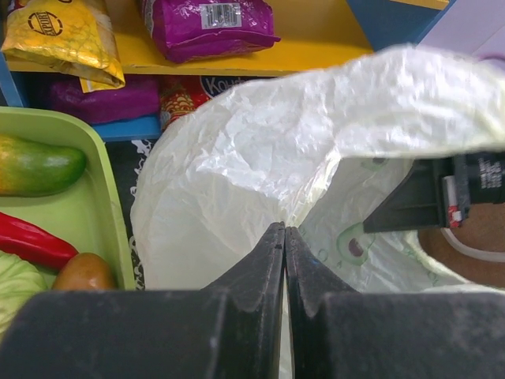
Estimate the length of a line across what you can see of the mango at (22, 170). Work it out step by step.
Real size ≈ 6.3 cm
Edges: (22, 196), (24, 138)
Apparent size = sqrt((24 - 22)^2 + (196 - 138)^2) = 58 px
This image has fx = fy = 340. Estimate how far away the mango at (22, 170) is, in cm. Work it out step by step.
Depth = focal length * real size / apparent size = 340 * 6.3 / 58 = 36.9 cm
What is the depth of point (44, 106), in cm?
40.2
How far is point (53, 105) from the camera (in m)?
0.399
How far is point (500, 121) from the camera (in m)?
0.173
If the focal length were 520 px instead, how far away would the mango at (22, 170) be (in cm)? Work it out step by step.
Depth = focal length * real size / apparent size = 520 * 6.3 / 58 = 56.5 cm
